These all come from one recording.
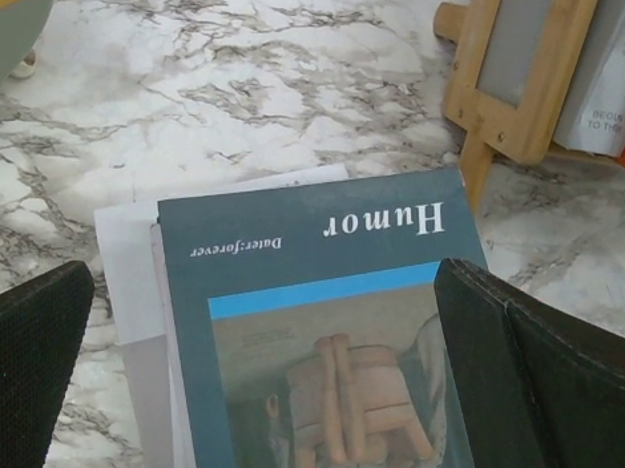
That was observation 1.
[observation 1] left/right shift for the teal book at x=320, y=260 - right: 0.9 inches
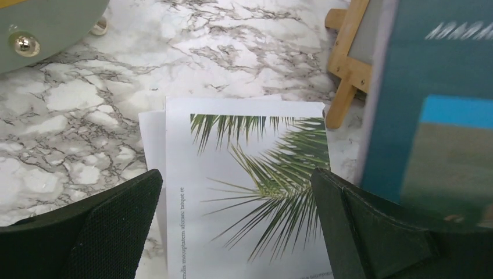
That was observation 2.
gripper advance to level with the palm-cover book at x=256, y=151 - 3.0 inches
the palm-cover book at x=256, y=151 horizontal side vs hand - right
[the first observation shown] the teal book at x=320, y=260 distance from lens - 11.8 inches
